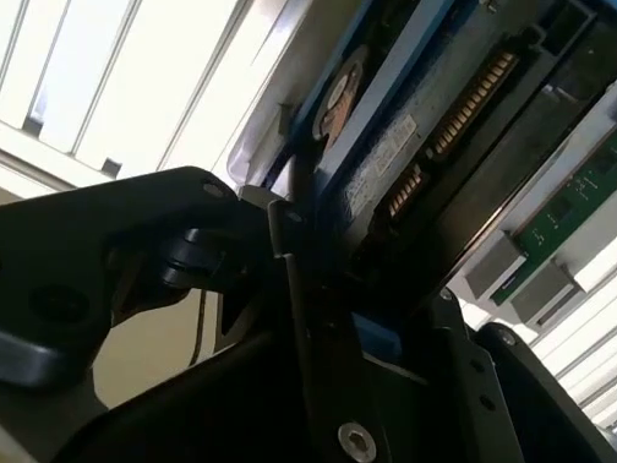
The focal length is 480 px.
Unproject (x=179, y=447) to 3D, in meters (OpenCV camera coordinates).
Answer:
(-0.016, 0.027, 0.061)

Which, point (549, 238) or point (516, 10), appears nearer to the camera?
point (516, 10)

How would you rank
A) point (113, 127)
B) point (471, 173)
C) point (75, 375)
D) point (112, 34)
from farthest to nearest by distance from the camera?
point (113, 127), point (112, 34), point (471, 173), point (75, 375)

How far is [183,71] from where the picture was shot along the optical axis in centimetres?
22.5

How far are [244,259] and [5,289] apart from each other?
51 millimetres

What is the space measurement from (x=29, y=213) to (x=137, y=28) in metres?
0.165

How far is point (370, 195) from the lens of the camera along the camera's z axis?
0.109 meters

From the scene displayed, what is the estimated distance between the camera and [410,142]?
0.330ft

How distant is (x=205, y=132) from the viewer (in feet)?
0.789

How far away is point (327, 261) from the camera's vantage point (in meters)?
0.115

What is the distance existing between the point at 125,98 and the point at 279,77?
0.075 metres

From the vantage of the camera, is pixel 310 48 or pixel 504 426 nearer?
pixel 504 426

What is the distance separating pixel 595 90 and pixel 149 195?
8.2cm

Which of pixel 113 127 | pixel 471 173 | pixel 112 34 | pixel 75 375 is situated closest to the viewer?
pixel 75 375

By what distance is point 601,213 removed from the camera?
10.14 inches

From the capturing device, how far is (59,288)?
69 millimetres

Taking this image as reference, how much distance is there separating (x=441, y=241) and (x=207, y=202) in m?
0.049

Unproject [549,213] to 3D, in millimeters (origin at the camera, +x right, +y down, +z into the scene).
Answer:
(125, -9, 246)

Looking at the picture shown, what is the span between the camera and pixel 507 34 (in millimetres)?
83

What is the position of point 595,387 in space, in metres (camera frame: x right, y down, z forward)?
(0.208, 0.113, 0.340)

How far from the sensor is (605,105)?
0.744ft

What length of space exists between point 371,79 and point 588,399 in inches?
12.94

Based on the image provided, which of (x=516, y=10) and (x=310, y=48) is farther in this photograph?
(x=310, y=48)
